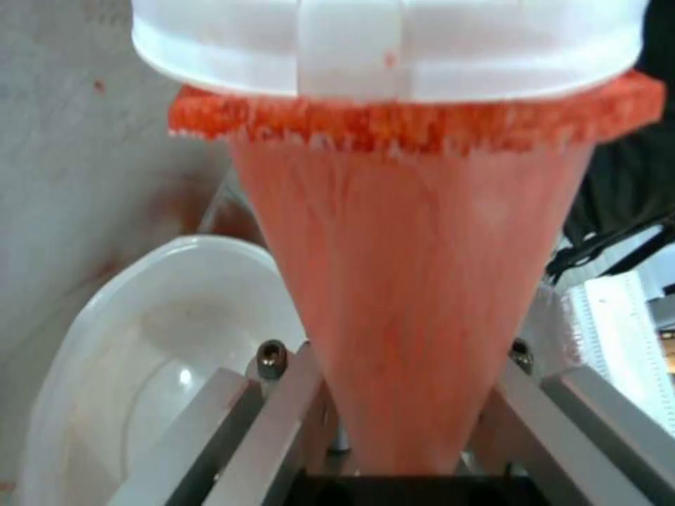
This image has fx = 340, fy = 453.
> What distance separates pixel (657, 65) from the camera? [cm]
58.9 cm
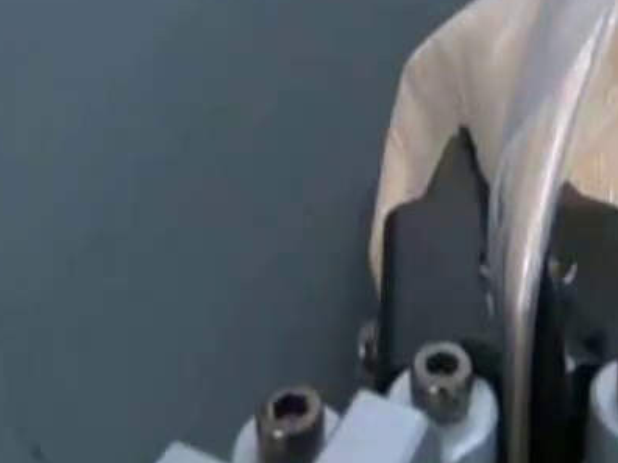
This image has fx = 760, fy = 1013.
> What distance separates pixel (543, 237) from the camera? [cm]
11.3 cm
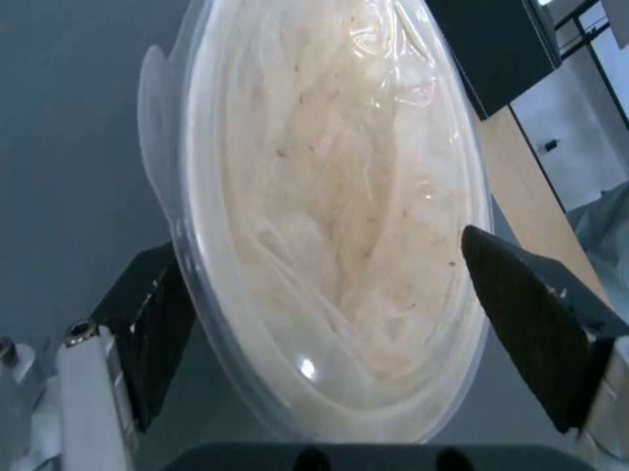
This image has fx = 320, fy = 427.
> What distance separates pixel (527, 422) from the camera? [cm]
27.8 cm
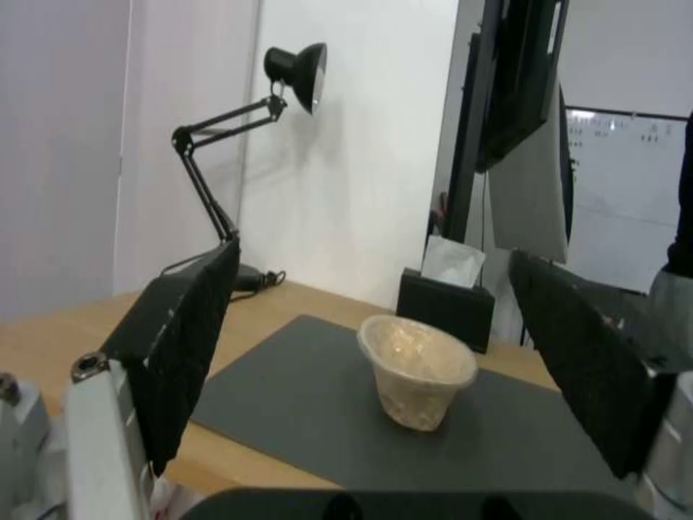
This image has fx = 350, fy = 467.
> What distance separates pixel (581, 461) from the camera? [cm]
42.3 cm
